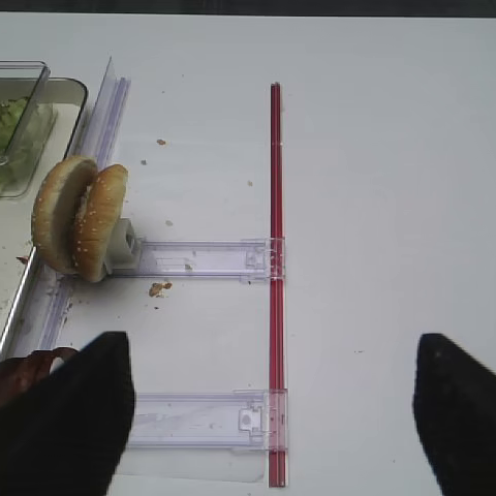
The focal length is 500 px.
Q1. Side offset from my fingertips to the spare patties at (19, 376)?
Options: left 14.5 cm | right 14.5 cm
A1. left 14.5 cm

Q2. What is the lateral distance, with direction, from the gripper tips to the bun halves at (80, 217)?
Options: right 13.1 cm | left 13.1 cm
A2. left 13.1 cm

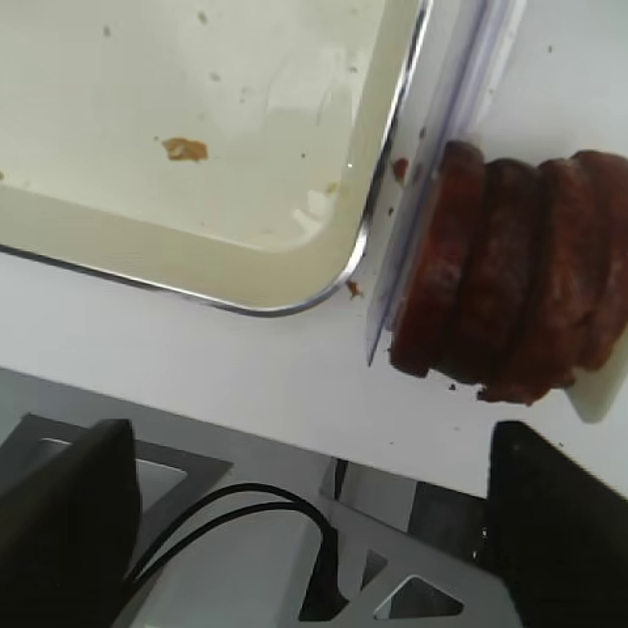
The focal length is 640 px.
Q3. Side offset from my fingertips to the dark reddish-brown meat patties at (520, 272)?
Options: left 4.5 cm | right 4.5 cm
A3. right 4.5 cm

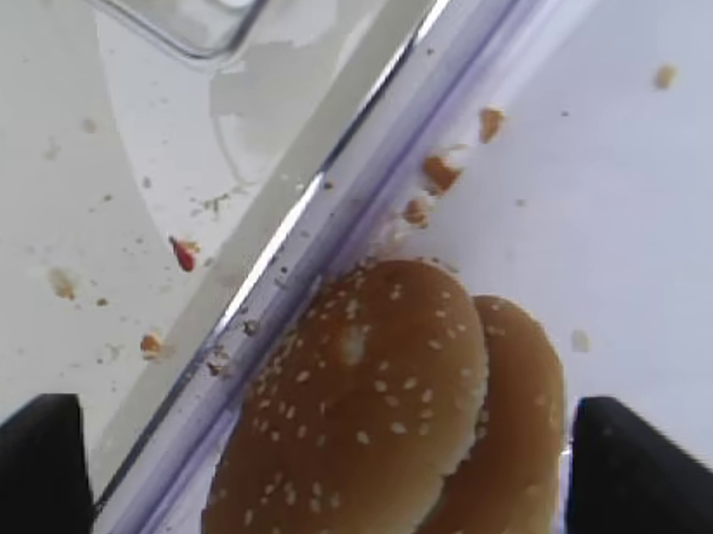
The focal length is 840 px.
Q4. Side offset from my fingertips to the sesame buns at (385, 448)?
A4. Right 1.1 cm.

